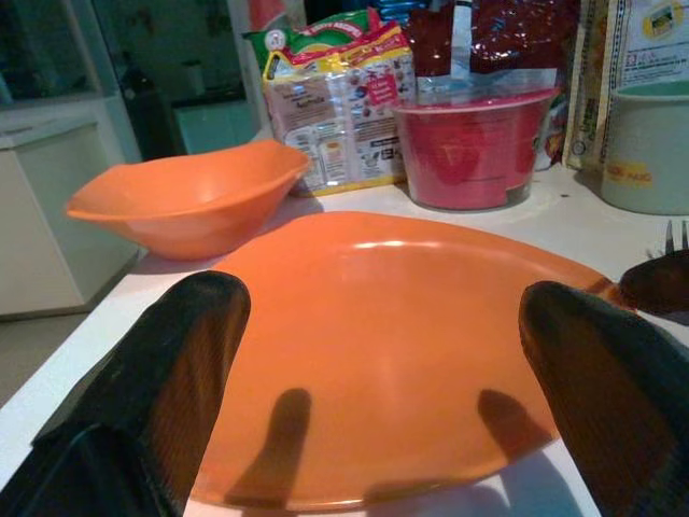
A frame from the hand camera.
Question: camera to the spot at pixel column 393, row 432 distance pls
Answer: 6.4in.

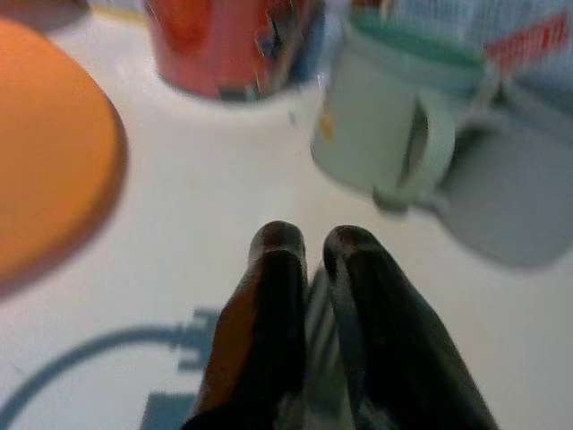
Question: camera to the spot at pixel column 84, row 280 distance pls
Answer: 5.5in.

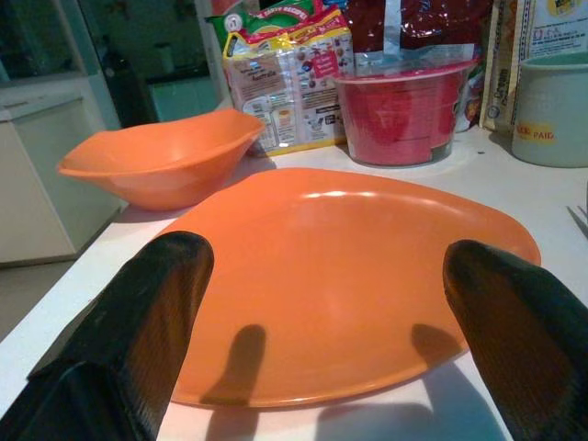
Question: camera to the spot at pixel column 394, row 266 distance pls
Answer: 8.6in.

